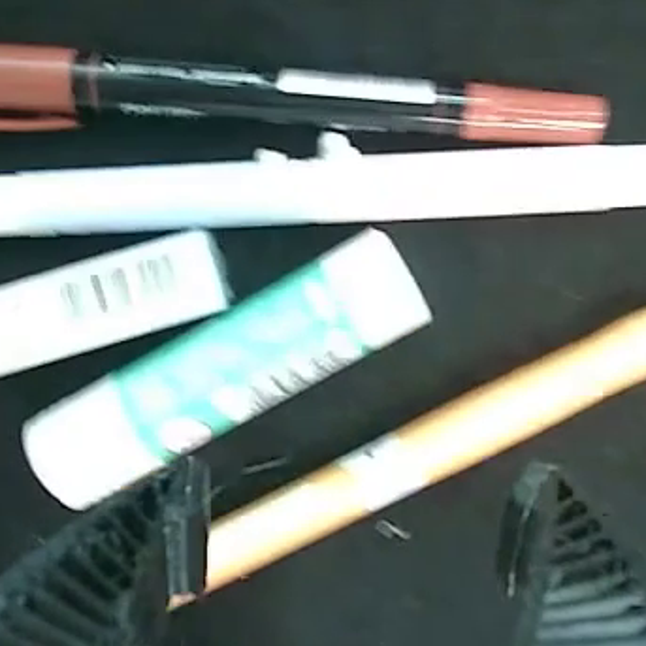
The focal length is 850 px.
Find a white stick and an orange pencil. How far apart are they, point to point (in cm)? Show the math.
White stick: at (321, 191), depth ≈ 16.7 cm
Orange pencil: at (486, 411), depth ≈ 17.6 cm
Difference in the image plane ≈ 5.6 cm
Depth difference = 17.6 − 16.7 = 0.9 cm
Straight-line distance = √(difference in the image plane² + depth difference²) = √(5.6² + 0.9²) = 5.7 cm
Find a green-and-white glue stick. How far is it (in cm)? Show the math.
Location: (232, 368)
Edge pixels: (197, 325), (248, 420)
Apparent span = √((248 − 197)² + (420 − 325)²) = 108 px
True span ≈ 2.2 cm
Depth = focal length × true span ÷ apparent span = 850 × 2.2 ÷ 108 = 17.3 cm
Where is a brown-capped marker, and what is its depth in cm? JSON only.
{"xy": [206, 87], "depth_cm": 16.8}
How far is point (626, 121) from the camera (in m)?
0.17
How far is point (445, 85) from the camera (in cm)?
16.7
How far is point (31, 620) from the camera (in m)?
0.10
